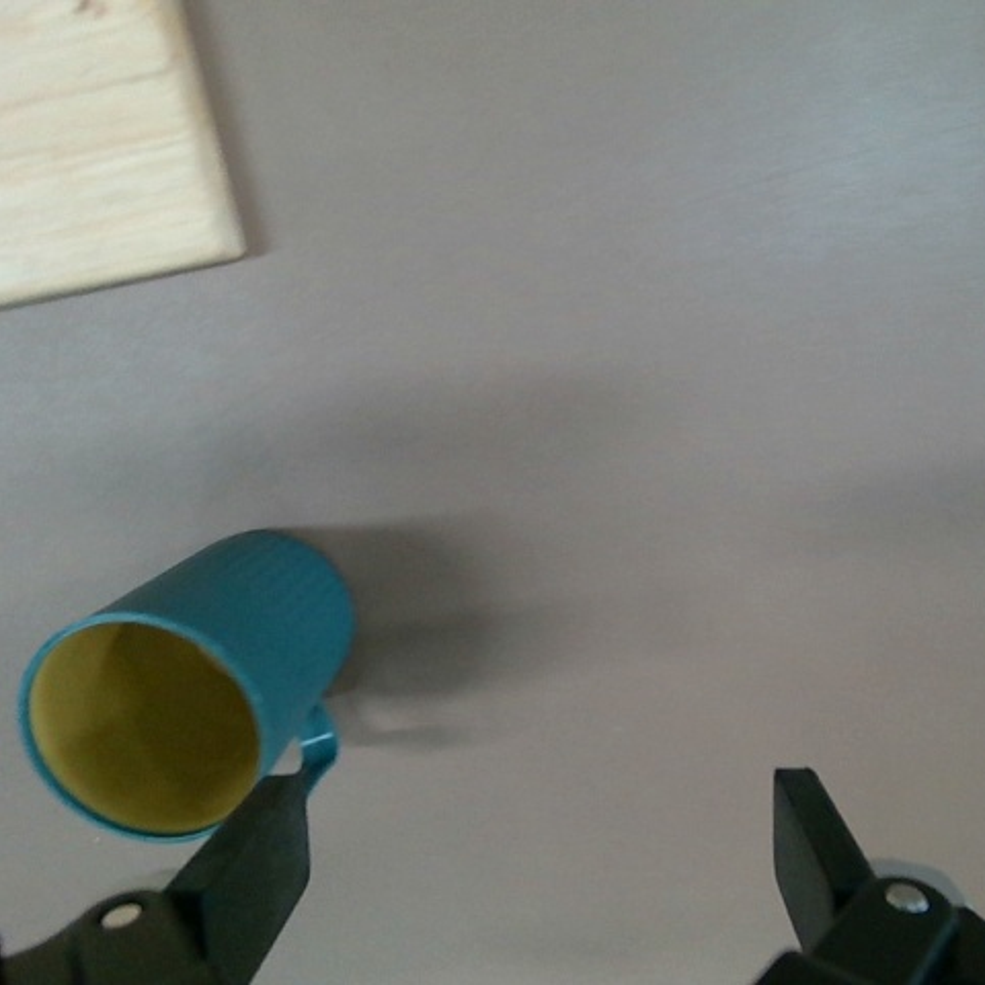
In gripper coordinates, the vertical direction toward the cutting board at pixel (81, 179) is up.
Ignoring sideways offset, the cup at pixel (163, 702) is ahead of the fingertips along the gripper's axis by 13.7 cm.
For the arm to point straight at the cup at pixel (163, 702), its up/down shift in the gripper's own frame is 3.6 cm down.
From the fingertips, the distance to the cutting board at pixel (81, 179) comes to 27.1 cm.
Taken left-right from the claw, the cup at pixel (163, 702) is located 15.4 cm to the left.
